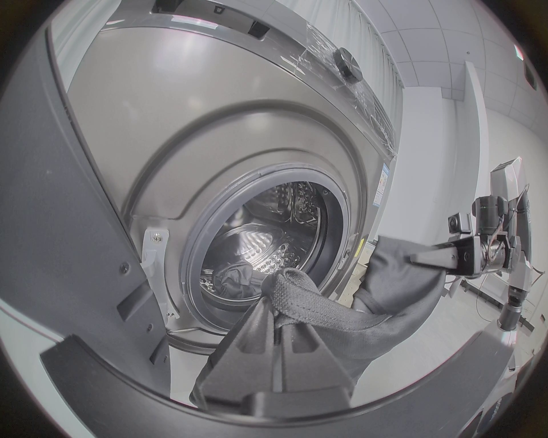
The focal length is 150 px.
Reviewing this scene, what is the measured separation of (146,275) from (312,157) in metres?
0.228

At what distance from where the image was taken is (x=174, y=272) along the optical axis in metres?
0.139

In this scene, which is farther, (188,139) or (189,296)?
(189,296)

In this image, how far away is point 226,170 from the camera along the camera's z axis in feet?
0.456

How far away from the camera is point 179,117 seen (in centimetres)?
9.0

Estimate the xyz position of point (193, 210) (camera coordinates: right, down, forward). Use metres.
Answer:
(-0.078, -0.008, 0.133)

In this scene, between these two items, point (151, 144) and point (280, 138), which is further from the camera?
point (280, 138)

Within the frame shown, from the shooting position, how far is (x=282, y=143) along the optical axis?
161 mm

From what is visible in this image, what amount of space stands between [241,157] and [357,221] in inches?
11.60

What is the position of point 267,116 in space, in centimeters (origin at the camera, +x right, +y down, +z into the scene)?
(-0.7, -10.8, 13.8)

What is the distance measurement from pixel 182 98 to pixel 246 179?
0.094 metres

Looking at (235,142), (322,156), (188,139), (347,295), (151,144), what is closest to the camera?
(151,144)

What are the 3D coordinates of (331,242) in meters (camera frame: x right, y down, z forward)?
(0.134, 0.056, 0.334)

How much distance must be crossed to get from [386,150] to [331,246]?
0.268m

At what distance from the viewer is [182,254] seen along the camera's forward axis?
0.139 m

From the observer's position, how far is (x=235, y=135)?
0.130m

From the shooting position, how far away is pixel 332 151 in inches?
8.09

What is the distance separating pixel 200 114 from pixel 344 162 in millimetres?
222

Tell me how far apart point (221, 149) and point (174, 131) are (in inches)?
1.82

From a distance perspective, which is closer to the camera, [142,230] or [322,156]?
[142,230]

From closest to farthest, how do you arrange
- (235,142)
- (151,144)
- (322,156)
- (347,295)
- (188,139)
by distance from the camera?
(151,144)
(188,139)
(235,142)
(322,156)
(347,295)

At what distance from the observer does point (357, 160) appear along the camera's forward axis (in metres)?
0.236

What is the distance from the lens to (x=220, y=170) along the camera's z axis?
13.6 centimetres
